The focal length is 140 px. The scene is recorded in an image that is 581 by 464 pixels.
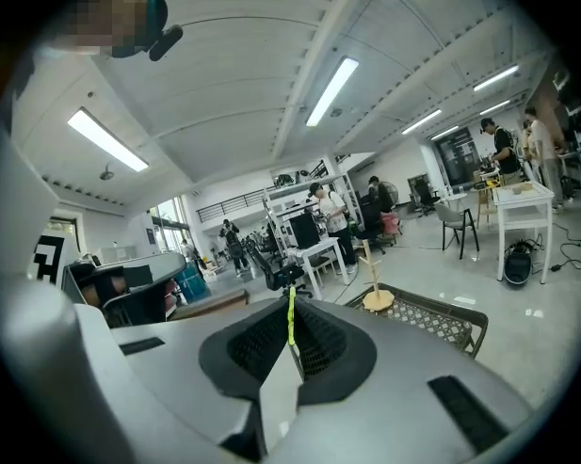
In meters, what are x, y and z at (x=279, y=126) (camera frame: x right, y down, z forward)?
(-0.212, -1.893, 2.198)

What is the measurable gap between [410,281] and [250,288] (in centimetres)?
298.9

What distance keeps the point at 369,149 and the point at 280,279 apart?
5070 mm

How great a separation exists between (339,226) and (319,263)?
2.288 feet

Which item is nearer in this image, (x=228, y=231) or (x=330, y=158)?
(x=330, y=158)

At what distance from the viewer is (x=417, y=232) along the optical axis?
8.659ft

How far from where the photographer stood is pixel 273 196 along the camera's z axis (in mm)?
2849

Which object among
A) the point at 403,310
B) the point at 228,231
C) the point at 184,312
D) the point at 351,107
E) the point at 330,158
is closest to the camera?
the point at 403,310

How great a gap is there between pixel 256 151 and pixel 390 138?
4233mm

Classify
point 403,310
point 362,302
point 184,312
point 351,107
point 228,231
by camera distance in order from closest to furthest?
point 403,310
point 362,302
point 351,107
point 184,312
point 228,231

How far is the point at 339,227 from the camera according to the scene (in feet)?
7.467

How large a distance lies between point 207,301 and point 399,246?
418.7cm

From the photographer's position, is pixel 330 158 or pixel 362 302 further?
pixel 330 158

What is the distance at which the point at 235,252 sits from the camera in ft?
13.307

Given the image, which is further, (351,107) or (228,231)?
(228,231)

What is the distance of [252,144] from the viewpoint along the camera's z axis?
2488 mm

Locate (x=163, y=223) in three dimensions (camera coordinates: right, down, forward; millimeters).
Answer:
(-4865, -305, 4408)

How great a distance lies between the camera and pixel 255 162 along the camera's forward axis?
3.063 m

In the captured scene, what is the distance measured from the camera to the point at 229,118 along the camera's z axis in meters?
1.622

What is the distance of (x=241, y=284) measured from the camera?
3.131 meters

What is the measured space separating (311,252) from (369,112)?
3202mm

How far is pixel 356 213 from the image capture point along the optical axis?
11.022ft

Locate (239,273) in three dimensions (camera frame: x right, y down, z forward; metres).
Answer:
(-1.542, 1.257, 4.105)
